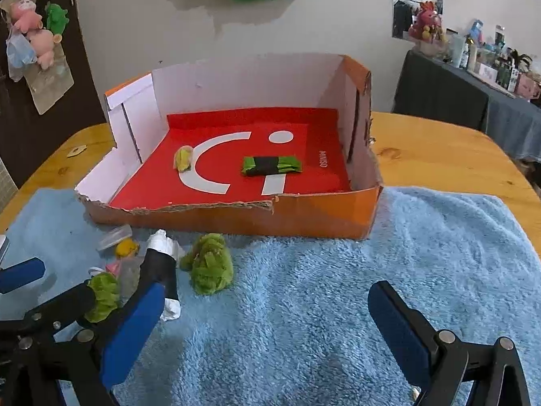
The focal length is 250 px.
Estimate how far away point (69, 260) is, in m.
0.196
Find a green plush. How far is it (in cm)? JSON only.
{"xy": [209, 264], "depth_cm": 16.0}
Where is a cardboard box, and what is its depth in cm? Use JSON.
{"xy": [301, 82], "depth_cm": 29.6}
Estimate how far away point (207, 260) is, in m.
0.161
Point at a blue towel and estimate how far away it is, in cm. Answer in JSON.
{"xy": [274, 375], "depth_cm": 12.6}
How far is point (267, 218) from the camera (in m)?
0.179
